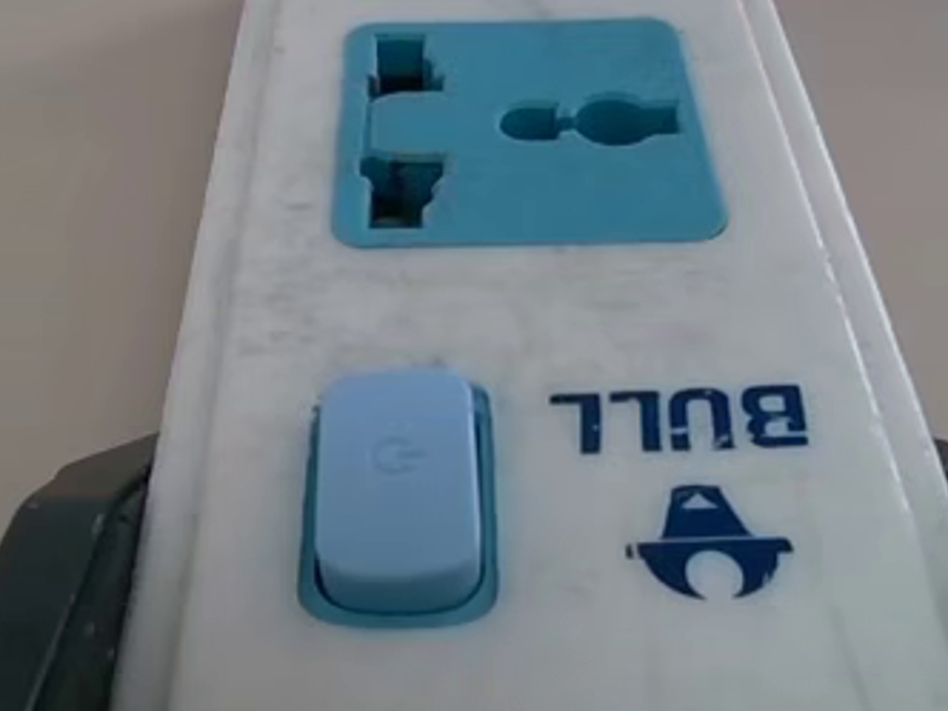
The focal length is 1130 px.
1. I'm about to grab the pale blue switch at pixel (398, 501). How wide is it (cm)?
1.1 centimetres
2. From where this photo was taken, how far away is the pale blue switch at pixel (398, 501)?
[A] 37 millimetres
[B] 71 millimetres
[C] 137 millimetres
B
